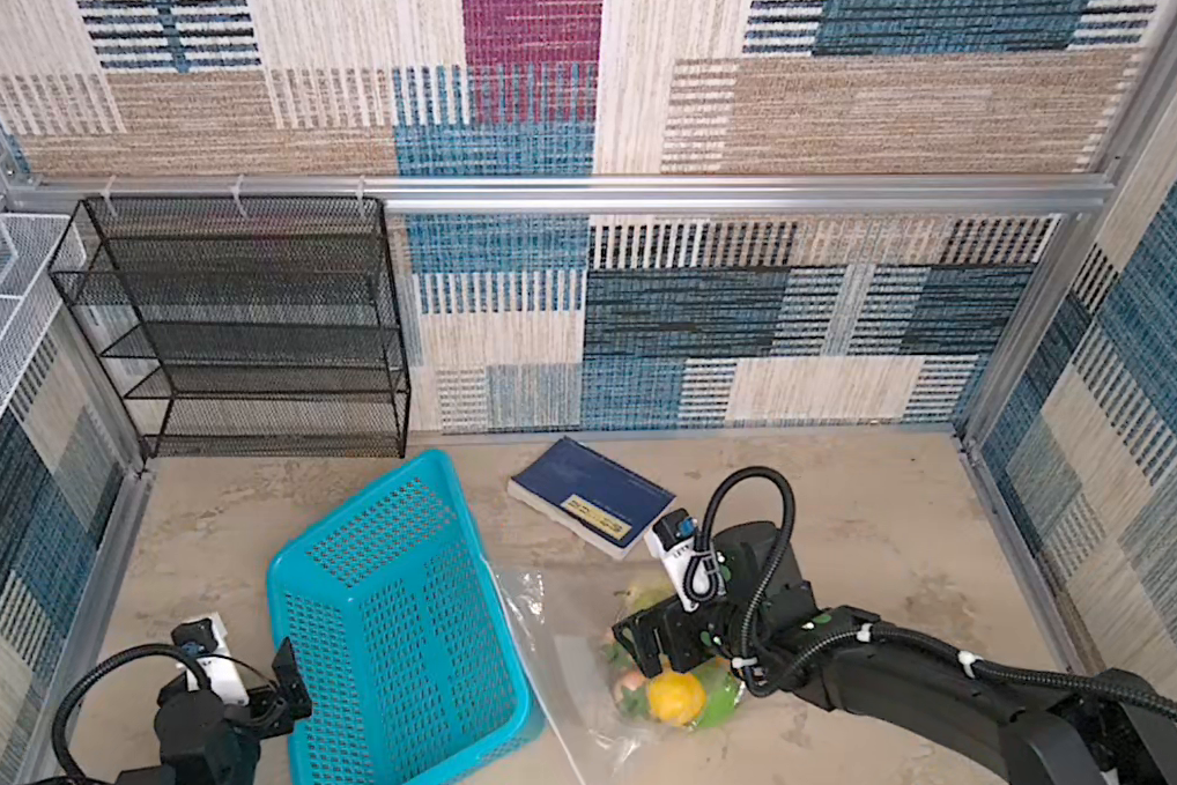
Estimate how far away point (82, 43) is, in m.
0.839
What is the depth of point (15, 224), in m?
0.942
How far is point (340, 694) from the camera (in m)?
0.960
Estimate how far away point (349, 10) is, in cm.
82.6
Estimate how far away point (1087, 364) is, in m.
1.018
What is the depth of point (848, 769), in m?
0.924
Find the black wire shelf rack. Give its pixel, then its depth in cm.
(226, 327), 111.8 cm
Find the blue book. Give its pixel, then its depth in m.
(591, 495), 1.145 m
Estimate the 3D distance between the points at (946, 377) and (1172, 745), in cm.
81.7
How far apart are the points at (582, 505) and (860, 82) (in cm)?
55.7
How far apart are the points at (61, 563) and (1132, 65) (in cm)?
130.4
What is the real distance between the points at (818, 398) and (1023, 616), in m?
0.390
